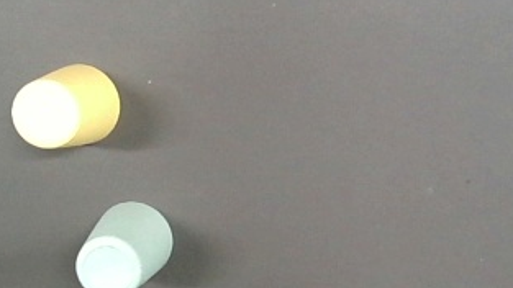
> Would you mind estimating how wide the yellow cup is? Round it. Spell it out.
seven centimetres
